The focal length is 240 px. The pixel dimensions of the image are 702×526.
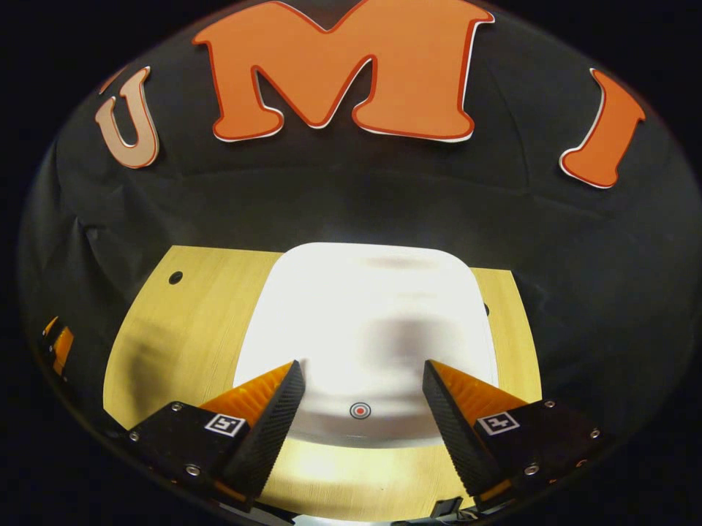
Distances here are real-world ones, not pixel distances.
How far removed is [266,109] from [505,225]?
444 mm

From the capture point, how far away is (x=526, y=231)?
363mm

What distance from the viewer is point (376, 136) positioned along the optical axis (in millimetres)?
265

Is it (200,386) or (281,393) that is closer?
(281,393)

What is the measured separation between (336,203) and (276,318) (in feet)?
0.85

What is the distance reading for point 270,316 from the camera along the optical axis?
204 millimetres

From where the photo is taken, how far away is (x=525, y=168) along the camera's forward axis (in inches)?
9.66

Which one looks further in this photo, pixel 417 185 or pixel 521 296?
pixel 521 296

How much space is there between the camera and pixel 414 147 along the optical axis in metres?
0.27

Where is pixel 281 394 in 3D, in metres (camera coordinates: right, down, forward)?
(-0.039, 0.081, 0.106)

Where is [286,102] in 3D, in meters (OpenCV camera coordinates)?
(-0.084, -0.229, 0.221)

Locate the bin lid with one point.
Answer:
[365,313]

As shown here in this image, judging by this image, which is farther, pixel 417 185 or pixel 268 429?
pixel 417 185

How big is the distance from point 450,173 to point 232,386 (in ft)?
1.92

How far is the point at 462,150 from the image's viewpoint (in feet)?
0.84

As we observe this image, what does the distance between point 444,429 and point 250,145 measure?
41.3 cm

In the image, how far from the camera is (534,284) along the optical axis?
508mm

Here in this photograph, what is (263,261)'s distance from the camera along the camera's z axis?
0.60 metres
